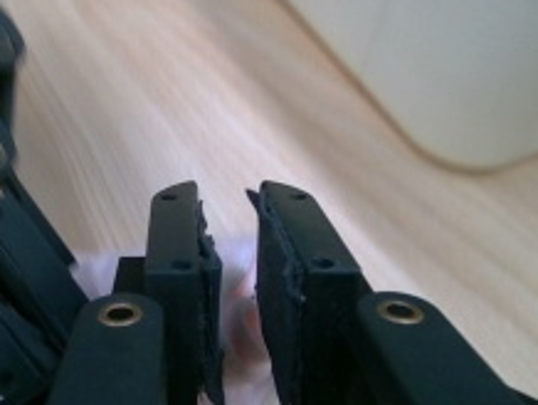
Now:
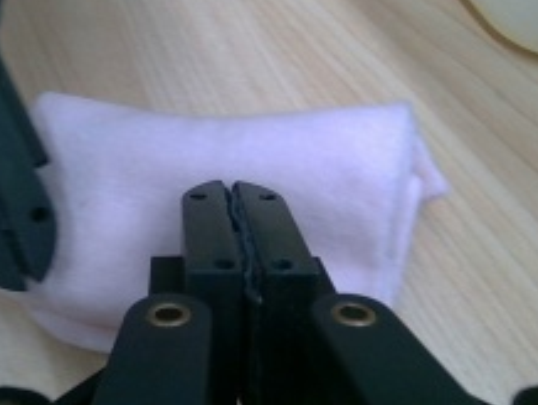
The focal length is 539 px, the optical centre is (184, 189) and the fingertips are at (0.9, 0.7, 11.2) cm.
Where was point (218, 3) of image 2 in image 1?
[160, 146]
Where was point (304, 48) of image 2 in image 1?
[242, 182]
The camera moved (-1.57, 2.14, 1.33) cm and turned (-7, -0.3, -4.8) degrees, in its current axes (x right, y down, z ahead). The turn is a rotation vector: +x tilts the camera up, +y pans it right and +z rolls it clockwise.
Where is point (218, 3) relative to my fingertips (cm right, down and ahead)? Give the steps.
In image 1: (160, 146)
Lens distortion: small
With the camera's turn undone = (160, 146) rotated by (7, 0.3, 4.8) degrees = (169, 77)
Parallax in y = 77 - 3 = 74 px
Pixels from centre = 77 - 189 = -112 px
Depth = (focal length * move down - pixels from centre * move ahead) / parallax = (539 * 2.14 - (-112) * 1.33) / 74 = (1153.46 - (-148.96)) / 74 = 1302.42 / 74 = 17.6 cm
Right of the camera = (x - centre x) * depth / focal length = (218 - 184) * 17.6 / 539 = 1.1 cm
Down from the camera = (y - centre y) * depth / focal length = (3 - 189) * 17.6 / 539 = -6.1 cm
From the fingertips = (right, down, depth) - fingertips = (1.1, -6.1, 17.6) - (0.9, 0.7, 11.2) = (0.2, -6.8, 6.4) cm
Between the fingers? no
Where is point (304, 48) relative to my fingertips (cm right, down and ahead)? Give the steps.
In image 1: (242, 182)
Lens distortion: small
With the camera's turn undone = (242, 182) rotated by (7, 0.3, 4.8) degrees = (249, 121)
Parallax in y = 121 - 48 = 73 px
Pixels from centre = 121 - 189 = -68 px
Depth = (focal length * move down - pixels from centre * move ahead) / parallax = (539 * 2.14 - (-68) * 1.33) / 73 = (1153.46 - (-90.44)) / 73 = 1243.9 / 73 = 17.0 cm
Right of the camera = (x - centre x) * depth / focal length = (304 - 184) * 17.0 / 539 = 3.8 cm
Down from the camera = (y - centre y) * depth / focal length = (48 - 189) * 17.0 / 539 = -4.4 cm
From the fingertips = (right, down, depth) - fingertips = (3.8, -4.4, 17.0) - (0.9, 0.7, 11.2) = (2.9, -5.1, 5.8) cm
Between the fingers? no
